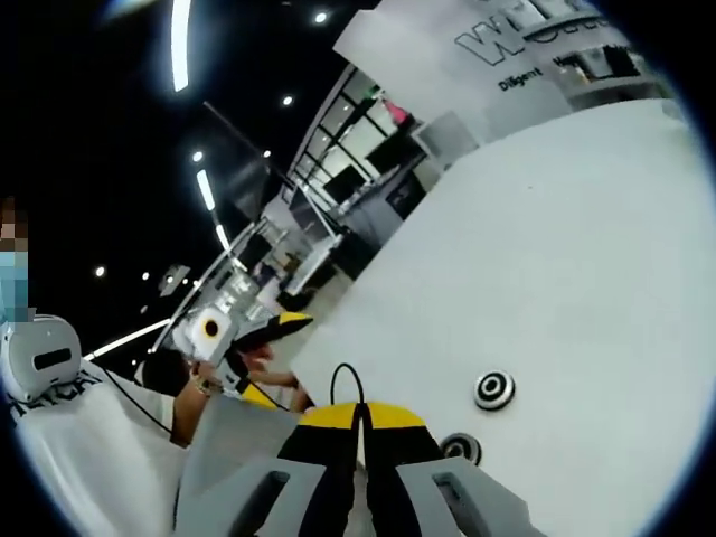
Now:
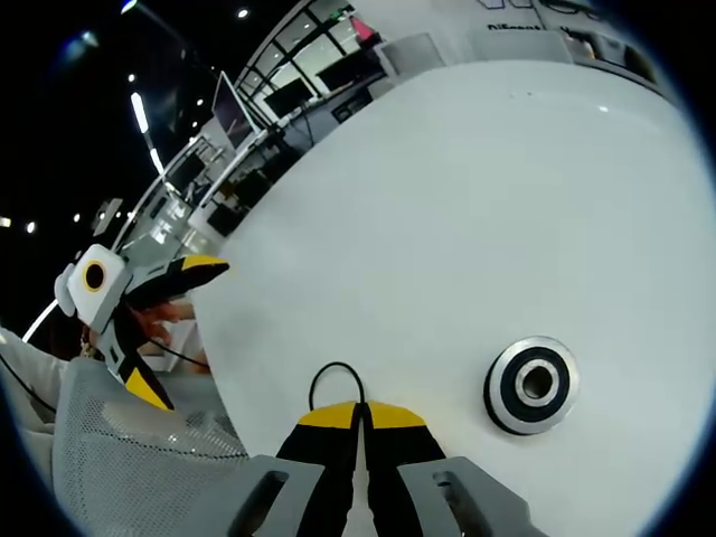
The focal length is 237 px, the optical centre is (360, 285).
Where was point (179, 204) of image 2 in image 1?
[244, 279]
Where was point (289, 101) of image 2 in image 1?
[346, 188]
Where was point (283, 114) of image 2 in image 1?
[342, 200]
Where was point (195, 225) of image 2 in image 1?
[262, 301]
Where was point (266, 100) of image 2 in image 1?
[325, 187]
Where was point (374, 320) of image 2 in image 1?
[429, 372]
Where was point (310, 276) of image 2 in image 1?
[393, 352]
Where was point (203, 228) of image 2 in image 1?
[269, 304]
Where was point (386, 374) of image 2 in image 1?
[434, 395]
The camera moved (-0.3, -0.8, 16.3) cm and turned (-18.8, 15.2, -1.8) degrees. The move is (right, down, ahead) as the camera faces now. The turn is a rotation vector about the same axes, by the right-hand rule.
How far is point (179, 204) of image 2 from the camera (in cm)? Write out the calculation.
In image 1: (244, 279)
Lens distortion: too large to triangulate
Depth ≈ 357.1 cm
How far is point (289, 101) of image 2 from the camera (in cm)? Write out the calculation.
In image 1: (346, 188)
Lens distortion: too large to triangulate
Depth ≈ 186.3 cm
